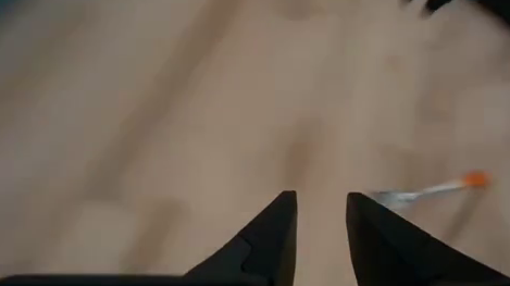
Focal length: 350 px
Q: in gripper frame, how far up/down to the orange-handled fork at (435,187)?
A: 0.118 m down
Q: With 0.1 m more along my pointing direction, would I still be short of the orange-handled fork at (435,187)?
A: Yes
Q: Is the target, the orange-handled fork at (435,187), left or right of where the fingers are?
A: right
